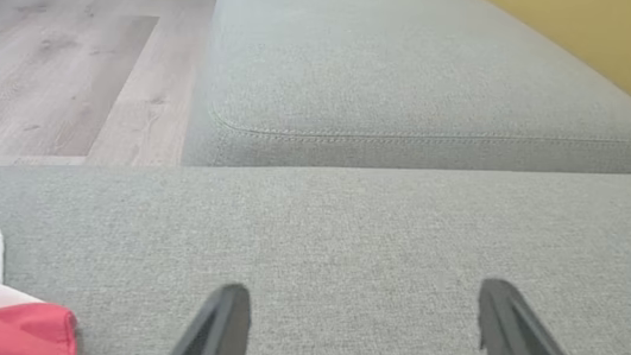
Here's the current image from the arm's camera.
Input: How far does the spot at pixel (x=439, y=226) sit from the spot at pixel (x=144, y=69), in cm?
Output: About 160.2 cm, straight-line.
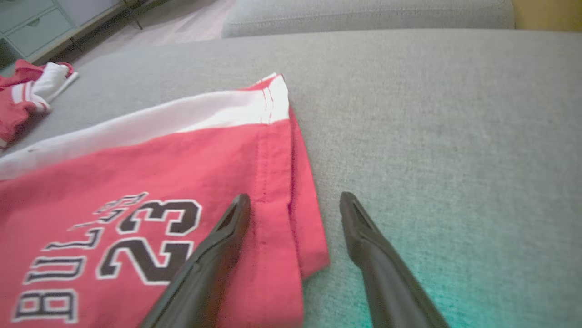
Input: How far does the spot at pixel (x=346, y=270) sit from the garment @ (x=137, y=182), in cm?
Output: About 11.8 cm, straight-line.
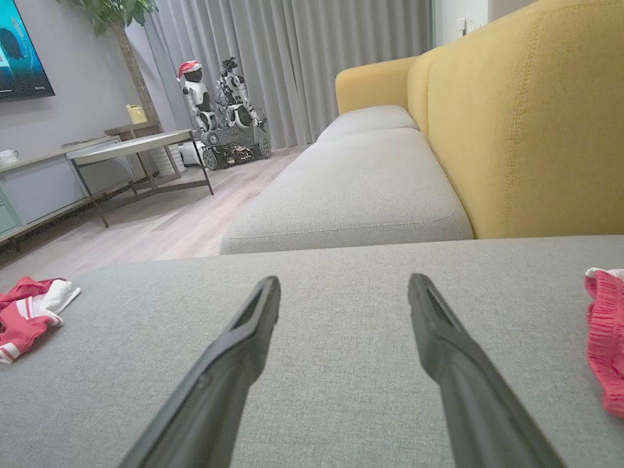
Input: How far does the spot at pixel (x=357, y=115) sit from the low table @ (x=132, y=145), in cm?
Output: About 149.7 cm, straight-line.
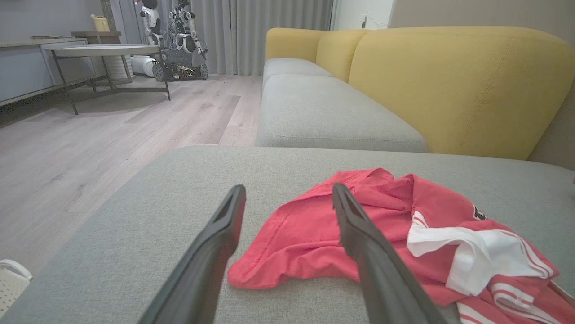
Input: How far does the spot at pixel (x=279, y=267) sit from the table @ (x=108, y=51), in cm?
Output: About 210.5 cm, straight-line.
